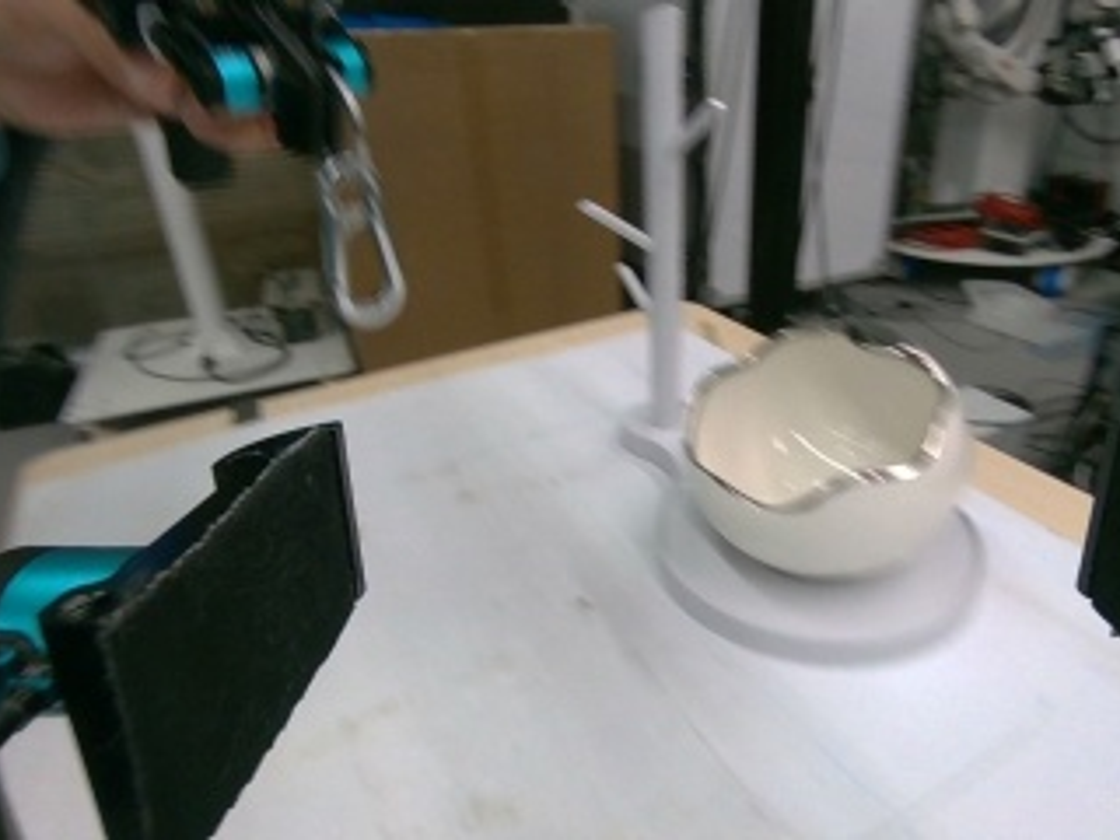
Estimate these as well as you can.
Width across the white eggshell-shaped bowl, please. Tell me briefly.
Side to side, the width of the white eggshell-shaped bowl is about 12.8 cm.
